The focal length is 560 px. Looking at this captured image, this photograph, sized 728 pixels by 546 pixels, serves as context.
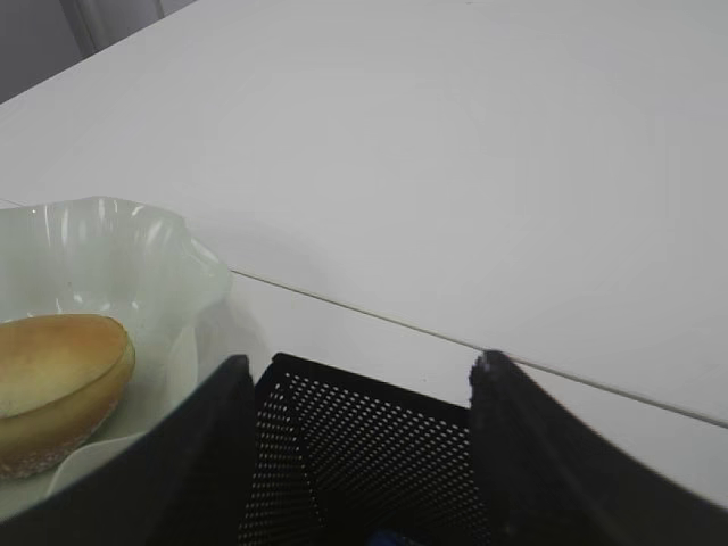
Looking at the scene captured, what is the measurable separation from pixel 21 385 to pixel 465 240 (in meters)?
0.254

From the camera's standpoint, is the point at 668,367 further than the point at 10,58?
No

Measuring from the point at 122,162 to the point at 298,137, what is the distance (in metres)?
0.156

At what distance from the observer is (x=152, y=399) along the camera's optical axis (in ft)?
0.929

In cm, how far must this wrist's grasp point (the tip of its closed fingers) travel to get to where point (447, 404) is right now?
4.1

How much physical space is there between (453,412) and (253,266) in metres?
0.242

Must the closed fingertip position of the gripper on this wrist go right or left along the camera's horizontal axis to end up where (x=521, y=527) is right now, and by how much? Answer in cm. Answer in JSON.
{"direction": "right", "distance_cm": 2.6}

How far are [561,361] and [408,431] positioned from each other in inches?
5.80

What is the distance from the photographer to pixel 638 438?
0.248 meters

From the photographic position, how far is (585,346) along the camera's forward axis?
29.0cm

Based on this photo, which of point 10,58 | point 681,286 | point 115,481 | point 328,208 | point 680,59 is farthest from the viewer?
point 10,58

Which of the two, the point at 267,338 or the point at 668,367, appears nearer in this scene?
the point at 668,367

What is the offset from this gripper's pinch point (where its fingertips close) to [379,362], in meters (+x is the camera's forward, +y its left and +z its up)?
(0.176, -0.008, -0.033)

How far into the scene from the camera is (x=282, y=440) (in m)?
0.176

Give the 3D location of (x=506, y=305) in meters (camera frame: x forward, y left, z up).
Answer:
(0.317, -0.080, -0.030)

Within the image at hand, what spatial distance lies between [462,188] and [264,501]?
0.286 m

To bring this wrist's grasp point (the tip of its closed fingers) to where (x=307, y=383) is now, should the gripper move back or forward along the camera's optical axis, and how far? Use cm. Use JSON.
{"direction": "forward", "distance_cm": 4.8}

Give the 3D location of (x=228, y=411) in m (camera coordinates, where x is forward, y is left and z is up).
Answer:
(0.095, 0.023, -0.027)

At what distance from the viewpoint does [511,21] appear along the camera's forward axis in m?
0.647

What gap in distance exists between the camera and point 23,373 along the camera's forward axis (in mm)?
234

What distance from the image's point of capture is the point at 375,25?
68.3 cm

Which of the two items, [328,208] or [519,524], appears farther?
[328,208]

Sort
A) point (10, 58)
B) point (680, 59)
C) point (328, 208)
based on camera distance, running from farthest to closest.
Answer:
1. point (10, 58)
2. point (680, 59)
3. point (328, 208)

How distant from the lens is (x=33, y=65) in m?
1.197

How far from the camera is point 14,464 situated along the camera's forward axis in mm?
243

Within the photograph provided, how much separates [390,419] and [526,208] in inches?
10.00

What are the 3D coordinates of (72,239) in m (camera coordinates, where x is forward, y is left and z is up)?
(0.342, 0.178, 0.008)
